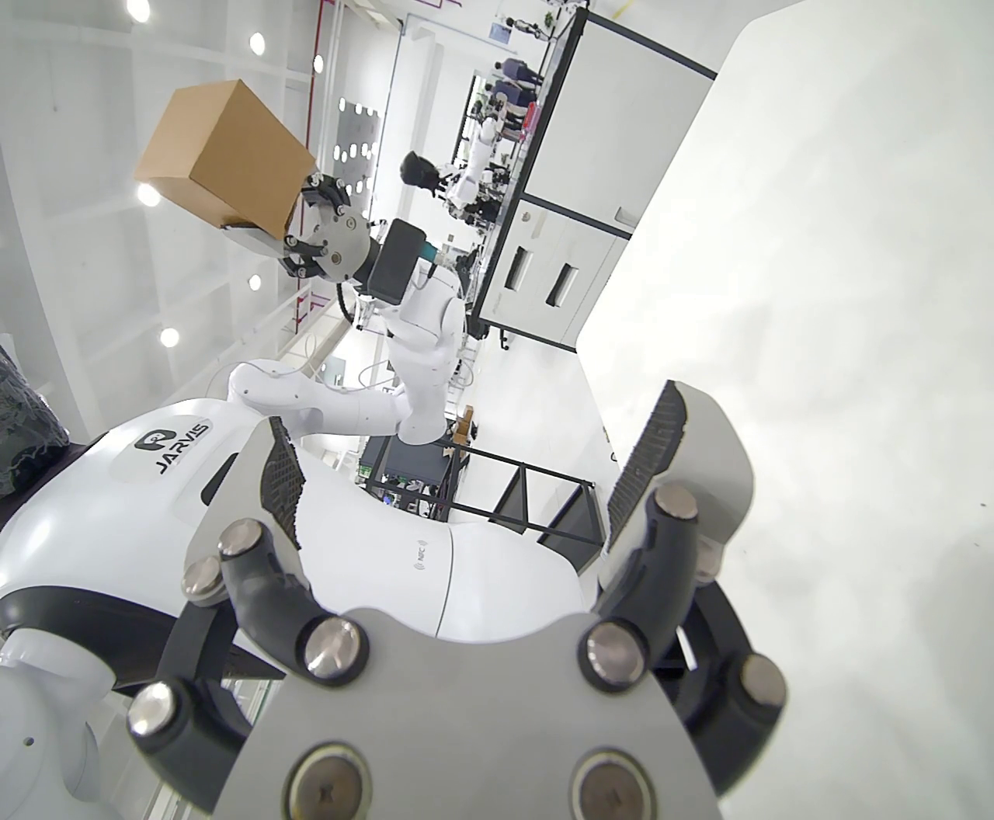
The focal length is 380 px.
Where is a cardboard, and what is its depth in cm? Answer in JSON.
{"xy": [219, 154], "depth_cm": 24.9}
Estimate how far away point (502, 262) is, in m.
1.03
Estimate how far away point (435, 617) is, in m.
0.39
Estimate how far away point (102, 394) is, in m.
3.58
